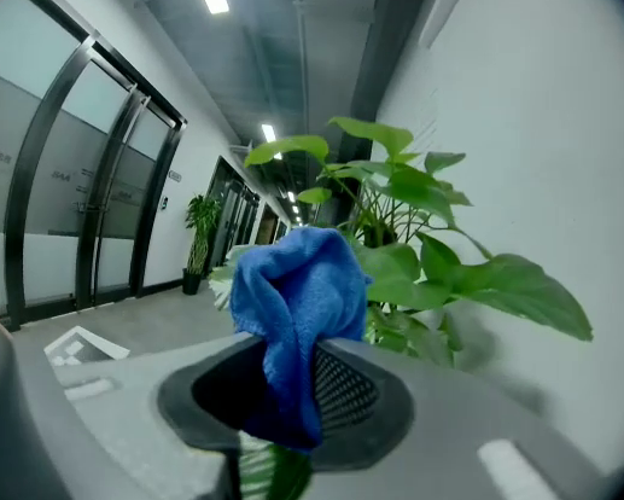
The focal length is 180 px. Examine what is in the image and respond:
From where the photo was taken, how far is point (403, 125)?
3.628 feet

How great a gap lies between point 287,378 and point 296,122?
11.455 ft

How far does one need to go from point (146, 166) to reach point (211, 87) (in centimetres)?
161.8

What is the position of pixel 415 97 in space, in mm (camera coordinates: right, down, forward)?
(716, -994, 921)

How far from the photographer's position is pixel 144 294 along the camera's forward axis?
1980 mm

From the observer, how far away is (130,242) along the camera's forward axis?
1.716 metres

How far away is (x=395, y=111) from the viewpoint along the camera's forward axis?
131.9 centimetres

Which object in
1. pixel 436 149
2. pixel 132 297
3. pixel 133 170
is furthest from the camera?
pixel 132 297

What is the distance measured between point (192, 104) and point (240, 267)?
3309mm

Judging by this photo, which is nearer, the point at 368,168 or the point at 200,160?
the point at 368,168

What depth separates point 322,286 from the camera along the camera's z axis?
106mm

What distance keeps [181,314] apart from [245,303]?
8.928 feet

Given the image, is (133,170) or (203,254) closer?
(133,170)

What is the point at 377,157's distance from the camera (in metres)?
1.703

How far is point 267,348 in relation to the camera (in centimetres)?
9.3

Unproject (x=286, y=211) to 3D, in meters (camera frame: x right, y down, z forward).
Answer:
(-0.677, -1.032, 4.828)

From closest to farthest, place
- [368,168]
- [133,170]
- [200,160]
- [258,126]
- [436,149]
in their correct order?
[368,168]
[436,149]
[133,170]
[200,160]
[258,126]

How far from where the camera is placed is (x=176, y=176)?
2.157 meters

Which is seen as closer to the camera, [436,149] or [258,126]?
[436,149]

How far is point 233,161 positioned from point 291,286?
4.354 m

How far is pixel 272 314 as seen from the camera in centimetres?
9.2

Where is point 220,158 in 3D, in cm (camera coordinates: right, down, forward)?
(-177.3, -180.4, 306.9)

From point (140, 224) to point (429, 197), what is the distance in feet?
9.654
